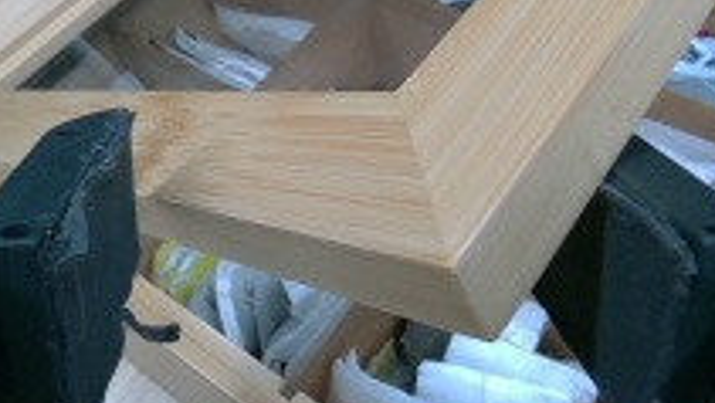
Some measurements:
[request] Tell me how far into the scene the spot at pixel (689, 231) sits, measured from the camera. Give it in centimetres.
[reply] approx. 8 centimetres
[request] What distance separates the spot at pixel (662, 133) from the camera in centimetres?
[reply] approx. 24 centimetres
[request] Length of the straight line joining the spot at pixel (662, 133) and the spot at pixel (52, 18) in centimetres?
[reply] approx. 21 centimetres
[request] How far off is the spot at pixel (354, 72) from whoever took this picture in centimetres?
[reply] approx. 28 centimetres
[request] Find the distance between the spot at pixel (618, 316) and the spot at pixel (354, 72). Give it in centimetres.
[reply] approx. 21 centimetres
